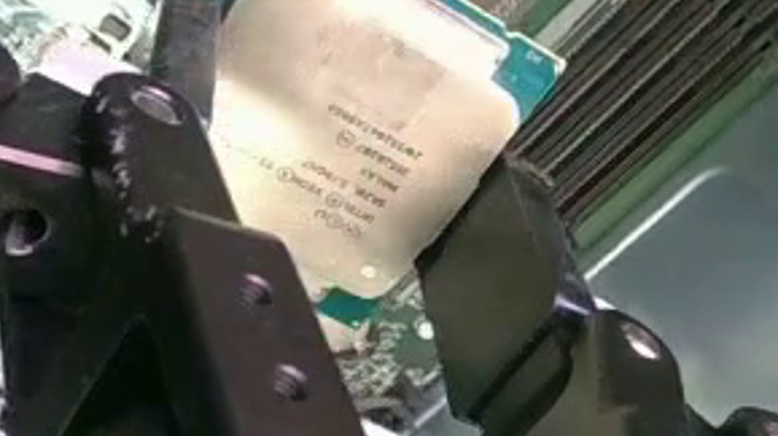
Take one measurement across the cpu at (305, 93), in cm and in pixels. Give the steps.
Real span: about 4.2 cm
Edge pixels: (219, 36), (463, 199)
Apparent span = sqrt((463 - 219)^2 + (199 - 36)^2) = 293 px
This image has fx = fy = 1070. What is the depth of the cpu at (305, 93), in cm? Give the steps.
Depth = focal length * real span / apparent span = 1070 * 4.2 / 293 = 15.3 cm
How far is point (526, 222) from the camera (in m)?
0.138
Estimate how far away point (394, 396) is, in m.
0.326
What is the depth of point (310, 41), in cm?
14.3
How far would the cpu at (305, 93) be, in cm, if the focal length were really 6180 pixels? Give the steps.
Depth = focal length * real span / apparent span = 6180 * 4.2 / 293 = 88.6 cm
